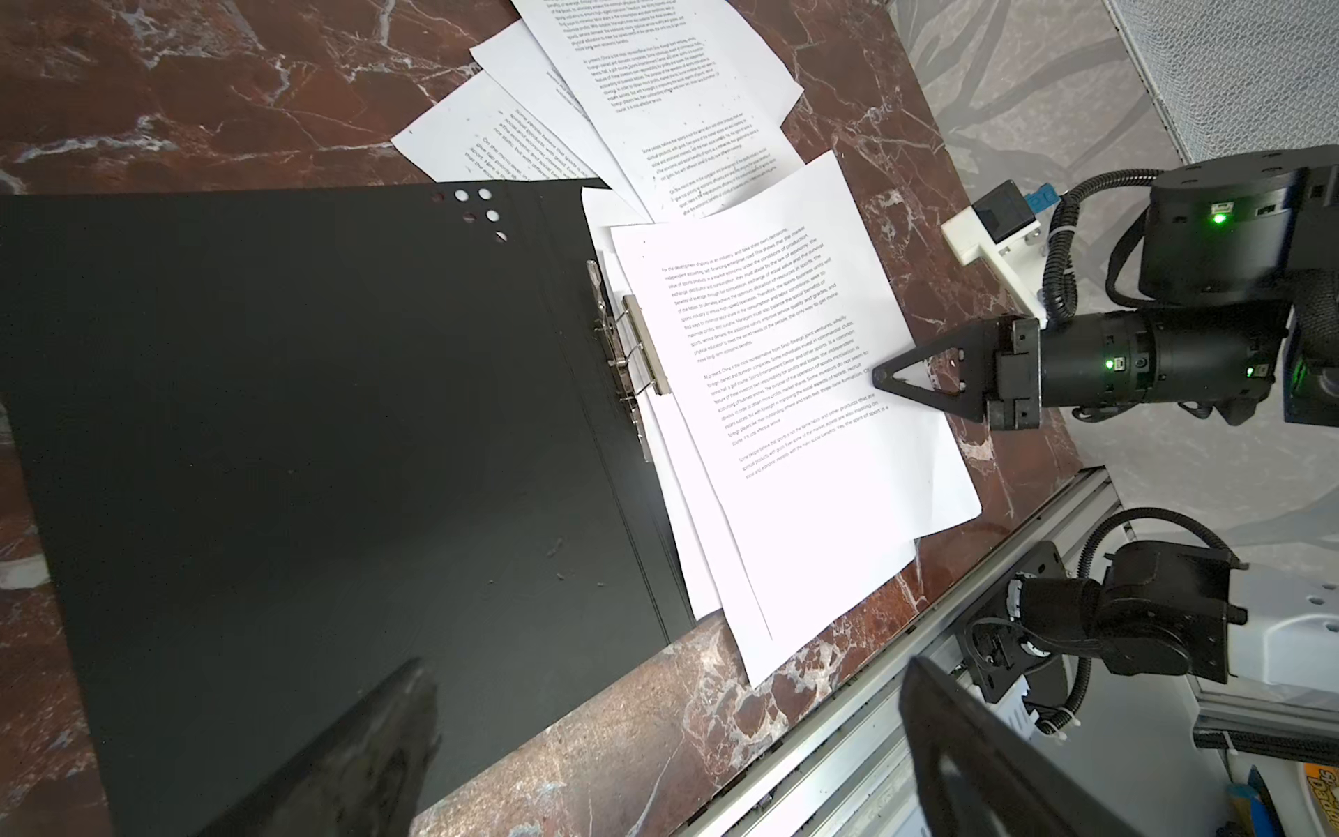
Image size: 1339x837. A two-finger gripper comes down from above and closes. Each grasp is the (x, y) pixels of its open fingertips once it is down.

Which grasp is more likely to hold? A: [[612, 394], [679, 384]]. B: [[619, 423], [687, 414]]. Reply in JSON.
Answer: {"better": "A", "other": "slips"}

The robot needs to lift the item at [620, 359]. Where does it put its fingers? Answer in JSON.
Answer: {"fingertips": [[591, 340], [668, 352]]}

